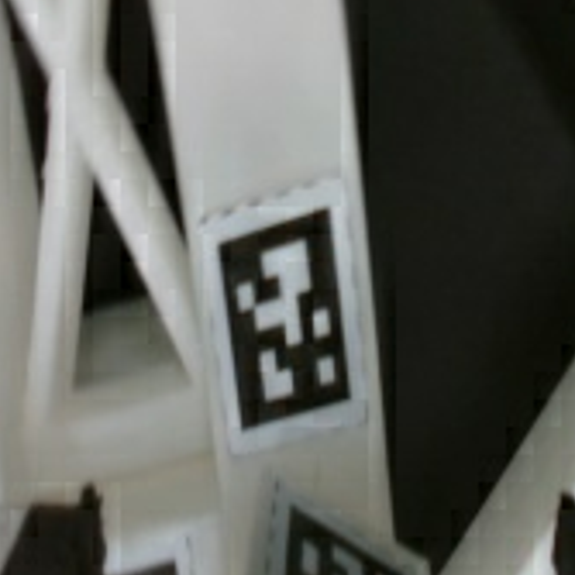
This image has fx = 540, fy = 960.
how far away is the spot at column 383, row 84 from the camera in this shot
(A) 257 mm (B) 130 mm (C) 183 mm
(C)
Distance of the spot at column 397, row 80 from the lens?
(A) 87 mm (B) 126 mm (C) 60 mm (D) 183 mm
(D)
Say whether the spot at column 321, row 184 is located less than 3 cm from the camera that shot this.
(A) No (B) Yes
(A)
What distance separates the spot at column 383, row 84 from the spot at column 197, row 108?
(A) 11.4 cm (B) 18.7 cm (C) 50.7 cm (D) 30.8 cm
(A)
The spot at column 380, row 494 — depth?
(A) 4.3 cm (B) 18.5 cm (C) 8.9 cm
(C)
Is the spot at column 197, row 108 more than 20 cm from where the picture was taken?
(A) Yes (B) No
(B)
